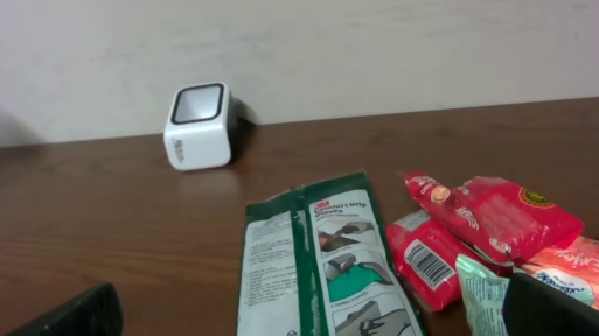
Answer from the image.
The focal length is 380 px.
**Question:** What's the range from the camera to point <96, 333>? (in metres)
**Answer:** I'd estimate 0.080 m.

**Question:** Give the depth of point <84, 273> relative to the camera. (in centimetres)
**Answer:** Its depth is about 38.0 cm.

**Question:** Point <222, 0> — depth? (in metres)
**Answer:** I'd estimate 0.549 m.

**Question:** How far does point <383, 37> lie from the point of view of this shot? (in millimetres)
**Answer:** It's 548 mm away.

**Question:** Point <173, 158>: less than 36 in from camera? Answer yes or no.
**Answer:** Yes

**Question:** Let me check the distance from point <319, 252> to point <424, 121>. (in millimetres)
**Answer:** Looks like 313 mm.

